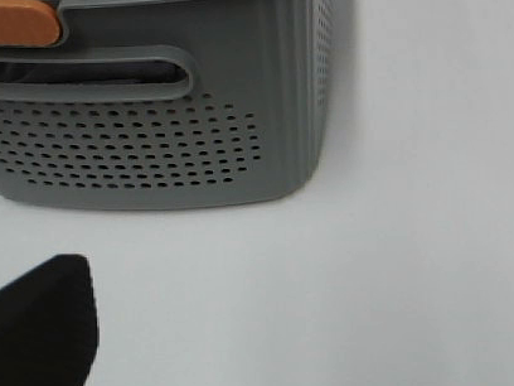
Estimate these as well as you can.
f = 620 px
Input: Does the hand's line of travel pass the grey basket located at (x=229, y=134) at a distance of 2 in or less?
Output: nope
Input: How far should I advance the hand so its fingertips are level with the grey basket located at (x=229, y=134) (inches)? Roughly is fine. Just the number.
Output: 9
